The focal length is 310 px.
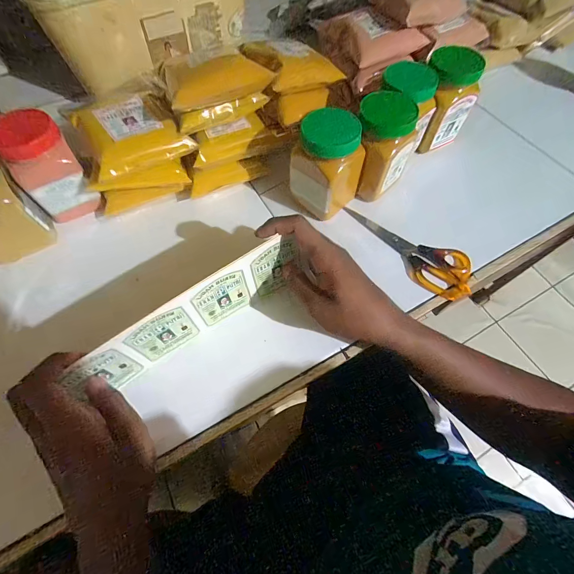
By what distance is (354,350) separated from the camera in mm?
316

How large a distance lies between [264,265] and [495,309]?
1.208m

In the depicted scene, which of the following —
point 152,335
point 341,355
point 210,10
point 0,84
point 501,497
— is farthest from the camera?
point 0,84

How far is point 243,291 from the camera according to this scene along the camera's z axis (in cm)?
31.3

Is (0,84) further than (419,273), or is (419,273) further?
(0,84)

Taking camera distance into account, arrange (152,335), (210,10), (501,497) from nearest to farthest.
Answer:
(152,335)
(501,497)
(210,10)

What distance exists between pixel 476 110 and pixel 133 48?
551 millimetres

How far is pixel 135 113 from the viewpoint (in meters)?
0.346

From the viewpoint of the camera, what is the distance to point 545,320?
1158mm

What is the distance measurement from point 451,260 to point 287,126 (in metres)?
0.260

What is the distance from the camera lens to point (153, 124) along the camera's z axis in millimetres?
340

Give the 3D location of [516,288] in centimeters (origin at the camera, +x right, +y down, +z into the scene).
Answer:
(89.0, 0.5, 118.3)

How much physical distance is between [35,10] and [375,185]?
1.447 feet

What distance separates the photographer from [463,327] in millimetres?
1200

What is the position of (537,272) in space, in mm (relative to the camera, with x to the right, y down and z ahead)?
(983, -59, 1197)

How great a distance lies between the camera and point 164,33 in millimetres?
421

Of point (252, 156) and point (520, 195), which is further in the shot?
point (520, 195)

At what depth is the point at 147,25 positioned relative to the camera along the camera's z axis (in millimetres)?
404

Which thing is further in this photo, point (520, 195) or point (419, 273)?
point (520, 195)

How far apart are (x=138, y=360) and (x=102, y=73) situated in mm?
396

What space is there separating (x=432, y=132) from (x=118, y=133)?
38.9 cm

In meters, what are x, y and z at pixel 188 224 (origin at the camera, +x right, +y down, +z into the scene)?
(-0.123, -0.078, 0.381)

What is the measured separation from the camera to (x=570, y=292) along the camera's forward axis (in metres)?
1.169
